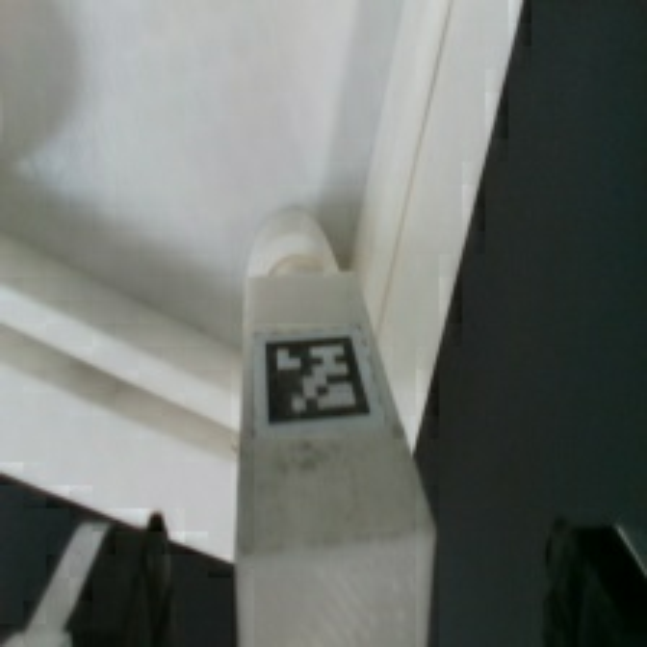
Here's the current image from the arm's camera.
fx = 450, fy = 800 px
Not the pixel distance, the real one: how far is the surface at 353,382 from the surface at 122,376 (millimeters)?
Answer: 82 mm.
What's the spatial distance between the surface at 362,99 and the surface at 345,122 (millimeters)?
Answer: 8 mm.
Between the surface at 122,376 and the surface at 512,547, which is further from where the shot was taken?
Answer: The surface at 512,547.
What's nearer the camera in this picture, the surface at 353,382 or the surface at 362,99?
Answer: The surface at 353,382.
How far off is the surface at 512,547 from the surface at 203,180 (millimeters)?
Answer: 158 mm.
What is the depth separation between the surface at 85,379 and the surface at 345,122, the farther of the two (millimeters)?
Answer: 23 mm.
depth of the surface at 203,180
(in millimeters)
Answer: 159 mm.
